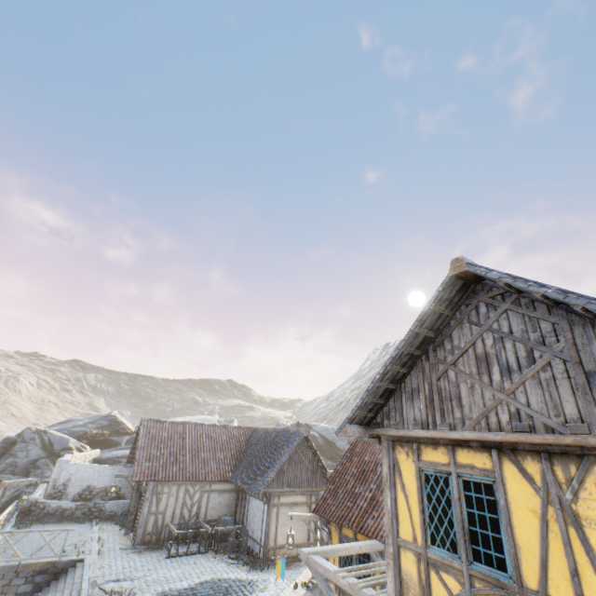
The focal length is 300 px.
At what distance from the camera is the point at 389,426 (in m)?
6.61

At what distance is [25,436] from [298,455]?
27.0 metres

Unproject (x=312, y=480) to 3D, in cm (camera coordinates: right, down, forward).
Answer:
(81, 1030, 1678)

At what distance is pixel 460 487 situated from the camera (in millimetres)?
5285

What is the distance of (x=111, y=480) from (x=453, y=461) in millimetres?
23395

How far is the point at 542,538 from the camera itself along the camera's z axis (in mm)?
4184

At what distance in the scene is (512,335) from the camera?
4.99 m

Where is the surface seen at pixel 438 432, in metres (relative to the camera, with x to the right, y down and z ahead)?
(2.63, 2.52, 5.59)

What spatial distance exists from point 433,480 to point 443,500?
0.33 m

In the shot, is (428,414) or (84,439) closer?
(428,414)

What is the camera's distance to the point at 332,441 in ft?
111

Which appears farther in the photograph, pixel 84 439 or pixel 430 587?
pixel 84 439

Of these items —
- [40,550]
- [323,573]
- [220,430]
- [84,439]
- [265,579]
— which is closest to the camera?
[323,573]

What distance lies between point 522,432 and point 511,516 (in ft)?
4.35

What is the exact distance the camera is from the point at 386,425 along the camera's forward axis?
669 centimetres

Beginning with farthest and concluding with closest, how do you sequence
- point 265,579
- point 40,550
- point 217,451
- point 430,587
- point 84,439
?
1. point 84,439
2. point 217,451
3. point 40,550
4. point 265,579
5. point 430,587

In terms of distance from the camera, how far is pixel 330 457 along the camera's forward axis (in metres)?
32.7

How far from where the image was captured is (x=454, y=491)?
5.32 metres

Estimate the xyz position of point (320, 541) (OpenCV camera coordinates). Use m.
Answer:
(0.90, 9.58, 11.72)

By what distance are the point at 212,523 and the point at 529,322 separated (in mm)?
19574

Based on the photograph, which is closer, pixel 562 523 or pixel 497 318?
pixel 562 523

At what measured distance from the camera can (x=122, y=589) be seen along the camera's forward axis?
1125 cm

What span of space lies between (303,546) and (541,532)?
15.0 meters
